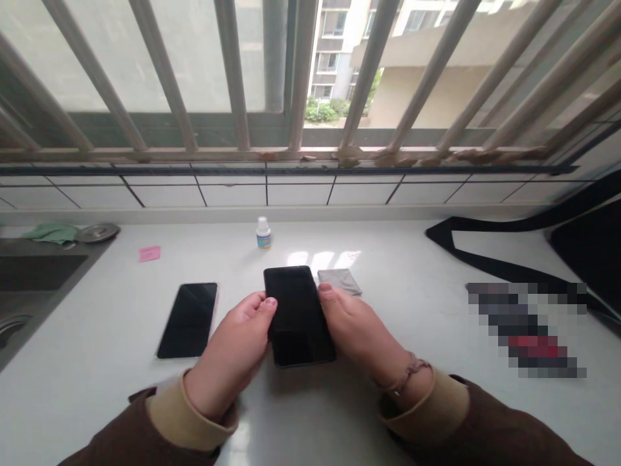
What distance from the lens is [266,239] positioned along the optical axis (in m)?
0.41

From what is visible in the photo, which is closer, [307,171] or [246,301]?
[246,301]

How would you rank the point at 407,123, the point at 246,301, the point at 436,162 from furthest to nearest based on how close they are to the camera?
1. the point at 436,162
2. the point at 407,123
3. the point at 246,301

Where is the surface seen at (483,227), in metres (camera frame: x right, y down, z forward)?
(0.437, -0.019, 0.622)

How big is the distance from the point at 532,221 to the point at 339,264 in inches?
22.63

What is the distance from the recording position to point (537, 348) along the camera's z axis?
384 mm

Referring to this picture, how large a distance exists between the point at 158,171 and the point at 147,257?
0.787 feet

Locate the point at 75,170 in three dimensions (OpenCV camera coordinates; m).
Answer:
(-0.469, -0.166, 0.341)

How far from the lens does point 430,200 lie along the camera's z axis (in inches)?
23.11

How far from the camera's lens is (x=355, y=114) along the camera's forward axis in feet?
1.25

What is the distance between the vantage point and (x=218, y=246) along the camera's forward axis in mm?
443

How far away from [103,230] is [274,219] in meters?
0.41

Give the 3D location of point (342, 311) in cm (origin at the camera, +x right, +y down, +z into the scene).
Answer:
(3.6, 13.0, 26.5)

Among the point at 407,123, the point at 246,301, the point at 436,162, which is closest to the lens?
the point at 246,301

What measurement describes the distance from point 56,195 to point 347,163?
2.088 ft

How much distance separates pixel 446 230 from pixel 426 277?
0.671 feet

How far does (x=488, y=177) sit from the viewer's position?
539mm

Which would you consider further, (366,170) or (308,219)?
(308,219)

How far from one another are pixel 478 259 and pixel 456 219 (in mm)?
146

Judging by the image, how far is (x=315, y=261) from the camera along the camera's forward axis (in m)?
0.44

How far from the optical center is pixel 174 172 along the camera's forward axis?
1.252 ft

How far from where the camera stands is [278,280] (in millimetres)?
314
